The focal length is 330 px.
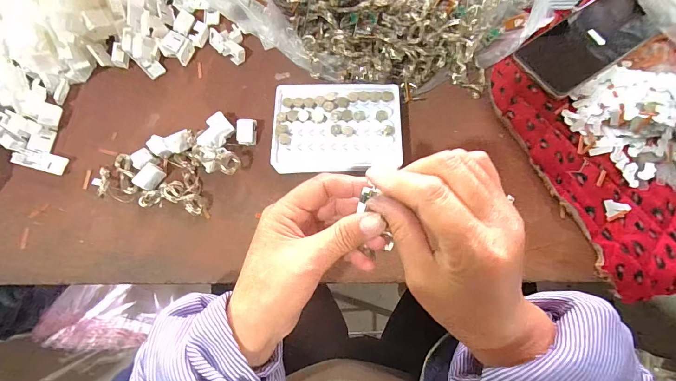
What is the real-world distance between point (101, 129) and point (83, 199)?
0.085 metres

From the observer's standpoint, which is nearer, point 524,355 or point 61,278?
point 524,355

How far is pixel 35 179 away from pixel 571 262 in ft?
1.850

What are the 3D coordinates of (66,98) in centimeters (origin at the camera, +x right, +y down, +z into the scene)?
(-32.5, -11.0, 38.9)

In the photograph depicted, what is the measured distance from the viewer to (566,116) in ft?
1.176

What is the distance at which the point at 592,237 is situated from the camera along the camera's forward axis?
320 millimetres

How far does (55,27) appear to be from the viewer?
335mm

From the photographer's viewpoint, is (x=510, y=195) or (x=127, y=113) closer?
(x=510, y=195)

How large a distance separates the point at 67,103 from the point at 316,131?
30.8cm

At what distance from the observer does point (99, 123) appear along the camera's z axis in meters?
0.379

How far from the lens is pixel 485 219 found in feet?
0.585

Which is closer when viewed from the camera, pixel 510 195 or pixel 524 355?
pixel 524 355

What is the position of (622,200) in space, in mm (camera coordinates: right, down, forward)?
(288, 11, 330)

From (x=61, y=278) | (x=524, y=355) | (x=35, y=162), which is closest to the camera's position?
(x=524, y=355)

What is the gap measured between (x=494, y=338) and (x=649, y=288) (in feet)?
0.735

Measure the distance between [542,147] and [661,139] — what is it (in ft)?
0.398

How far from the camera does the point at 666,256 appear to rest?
30.9 cm

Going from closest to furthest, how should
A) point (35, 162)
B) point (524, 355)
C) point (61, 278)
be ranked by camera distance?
point (524, 355) → point (61, 278) → point (35, 162)

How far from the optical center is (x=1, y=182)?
0.359 meters

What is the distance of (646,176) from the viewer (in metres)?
0.336

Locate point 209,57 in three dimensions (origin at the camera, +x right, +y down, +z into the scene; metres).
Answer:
(-0.161, -0.166, 0.407)

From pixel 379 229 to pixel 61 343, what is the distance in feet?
2.446

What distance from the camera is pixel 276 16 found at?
0.382 meters
